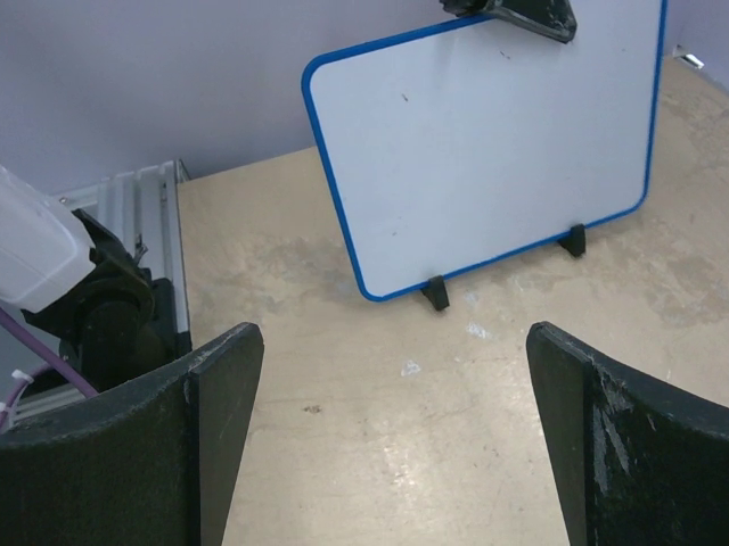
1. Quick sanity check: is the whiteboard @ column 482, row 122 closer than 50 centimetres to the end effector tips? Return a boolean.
True
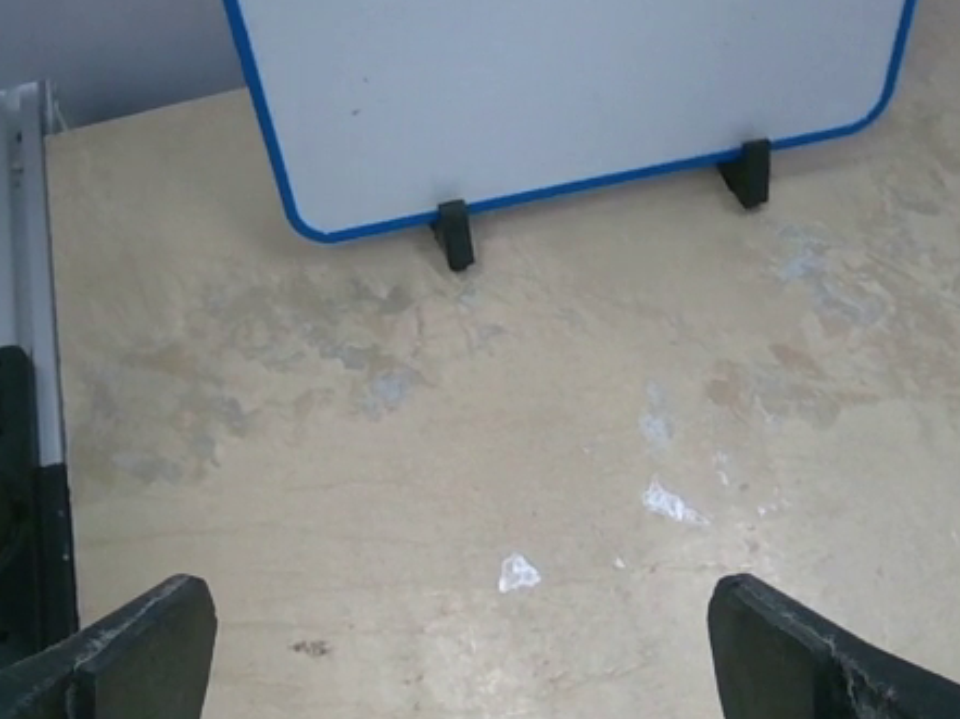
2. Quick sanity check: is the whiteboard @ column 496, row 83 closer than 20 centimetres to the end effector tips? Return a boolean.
False
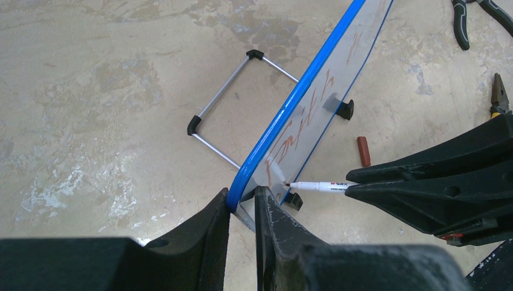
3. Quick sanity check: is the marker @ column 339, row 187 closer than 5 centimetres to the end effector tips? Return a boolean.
False
